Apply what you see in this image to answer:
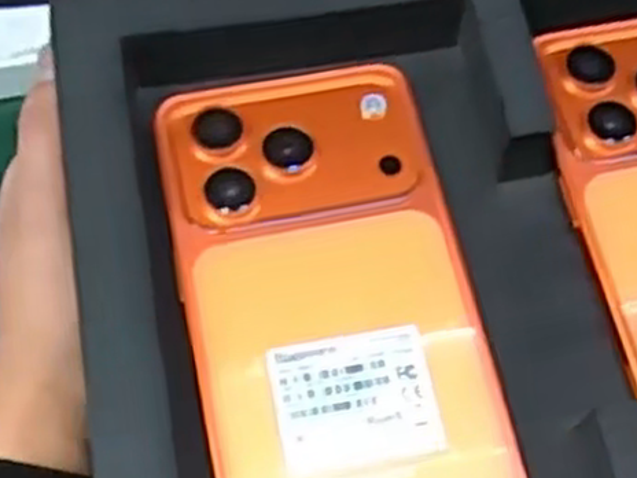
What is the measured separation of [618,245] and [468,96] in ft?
0.22

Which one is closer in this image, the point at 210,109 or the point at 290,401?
the point at 290,401

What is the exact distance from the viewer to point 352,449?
9.91 inches

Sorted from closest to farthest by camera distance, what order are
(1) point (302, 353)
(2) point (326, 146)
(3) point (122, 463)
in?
(3) point (122, 463) < (1) point (302, 353) < (2) point (326, 146)

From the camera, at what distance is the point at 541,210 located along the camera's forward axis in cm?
29.5

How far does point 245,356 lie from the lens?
0.26 meters

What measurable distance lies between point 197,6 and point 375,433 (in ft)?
0.46

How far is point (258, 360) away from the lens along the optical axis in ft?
0.86

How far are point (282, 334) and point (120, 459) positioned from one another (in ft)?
0.18

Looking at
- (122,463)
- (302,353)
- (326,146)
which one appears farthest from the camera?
(326,146)

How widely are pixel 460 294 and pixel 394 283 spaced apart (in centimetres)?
1.8

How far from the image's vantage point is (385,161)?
293 millimetres

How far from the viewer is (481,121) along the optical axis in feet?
1.02

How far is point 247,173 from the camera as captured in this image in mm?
289

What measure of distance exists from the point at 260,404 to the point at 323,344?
0.078ft

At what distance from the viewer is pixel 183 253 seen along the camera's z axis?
278 millimetres

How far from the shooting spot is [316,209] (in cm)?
28.7

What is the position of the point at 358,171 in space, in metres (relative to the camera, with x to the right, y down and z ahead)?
(0.012, -0.019, 0.292)

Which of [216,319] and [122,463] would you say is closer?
[122,463]

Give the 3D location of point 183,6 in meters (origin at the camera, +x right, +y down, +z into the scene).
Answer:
(-0.040, -0.068, 0.309)

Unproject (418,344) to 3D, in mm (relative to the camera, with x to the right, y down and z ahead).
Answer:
(26, 28, 265)

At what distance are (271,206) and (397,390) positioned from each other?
2.54 inches
